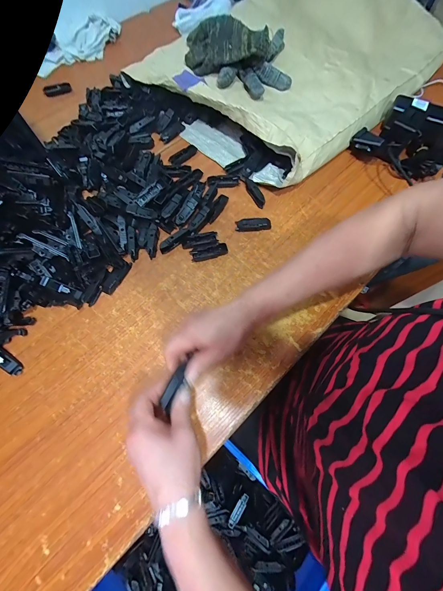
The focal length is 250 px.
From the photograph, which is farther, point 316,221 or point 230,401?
point 316,221

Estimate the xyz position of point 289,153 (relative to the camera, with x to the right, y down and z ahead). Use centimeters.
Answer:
(12.7, -26.5, 46.6)

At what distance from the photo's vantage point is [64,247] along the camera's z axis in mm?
419

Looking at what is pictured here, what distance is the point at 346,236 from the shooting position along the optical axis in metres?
0.290

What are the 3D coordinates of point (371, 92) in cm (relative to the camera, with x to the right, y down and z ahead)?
(32.4, -44.0, 53.7)

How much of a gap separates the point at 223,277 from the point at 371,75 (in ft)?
1.889

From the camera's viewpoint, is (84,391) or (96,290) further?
(96,290)

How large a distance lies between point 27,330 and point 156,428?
0.962 ft

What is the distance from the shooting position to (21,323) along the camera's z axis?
399 mm

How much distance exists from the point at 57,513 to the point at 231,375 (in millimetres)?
281

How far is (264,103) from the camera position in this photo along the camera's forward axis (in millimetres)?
544

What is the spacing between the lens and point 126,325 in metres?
0.410

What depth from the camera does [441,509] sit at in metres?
0.161

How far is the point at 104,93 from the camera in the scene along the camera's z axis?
1.888ft

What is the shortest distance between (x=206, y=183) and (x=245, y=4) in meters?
0.471

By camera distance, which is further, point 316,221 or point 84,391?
point 316,221

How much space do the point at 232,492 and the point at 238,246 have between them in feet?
2.019

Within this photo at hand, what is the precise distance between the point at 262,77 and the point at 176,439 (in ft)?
2.305

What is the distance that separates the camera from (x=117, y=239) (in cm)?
44.3

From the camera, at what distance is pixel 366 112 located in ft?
1.689

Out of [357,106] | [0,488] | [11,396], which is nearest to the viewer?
[0,488]

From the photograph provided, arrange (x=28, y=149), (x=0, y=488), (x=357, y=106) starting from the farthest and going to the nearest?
1. (x=357, y=106)
2. (x=28, y=149)
3. (x=0, y=488)

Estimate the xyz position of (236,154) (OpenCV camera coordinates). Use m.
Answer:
(0.033, -0.307, 0.540)
